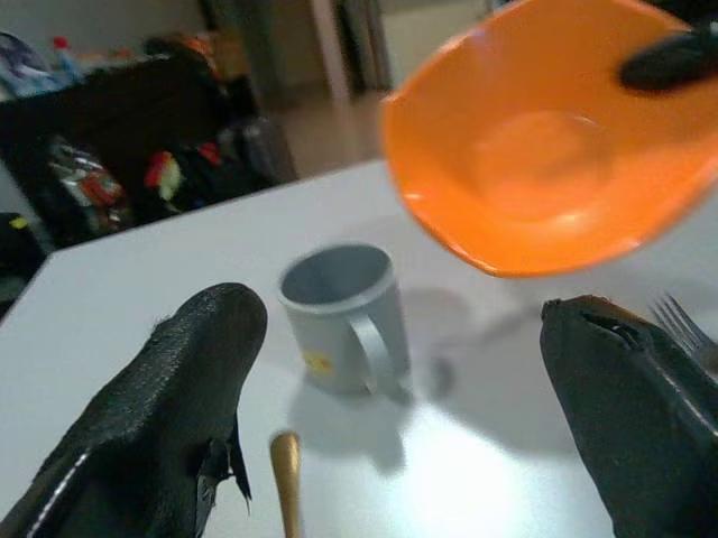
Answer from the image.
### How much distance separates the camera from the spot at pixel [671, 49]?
0.24 m

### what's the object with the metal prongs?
a fork

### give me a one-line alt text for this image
Wrist-camera view of a mug, an orange dish and some cutlery at a white table, with dark gripper fingers in the foreground.

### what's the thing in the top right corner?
an orange bowl or dish

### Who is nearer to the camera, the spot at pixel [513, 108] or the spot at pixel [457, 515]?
the spot at pixel [457, 515]

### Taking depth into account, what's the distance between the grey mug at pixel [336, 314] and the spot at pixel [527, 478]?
0.14 m

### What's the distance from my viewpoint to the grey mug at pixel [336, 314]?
0.27 m

